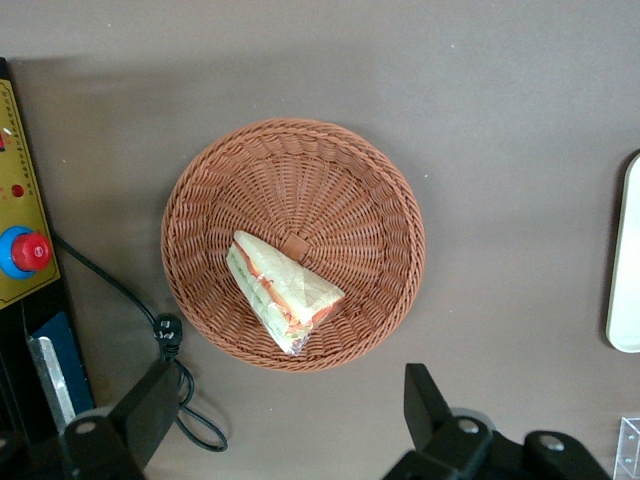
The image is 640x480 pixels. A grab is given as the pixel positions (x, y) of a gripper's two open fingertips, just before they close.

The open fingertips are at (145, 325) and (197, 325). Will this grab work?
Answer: Yes

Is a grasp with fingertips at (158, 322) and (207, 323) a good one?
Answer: No

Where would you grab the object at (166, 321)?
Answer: [[148, 335], [197, 338]]

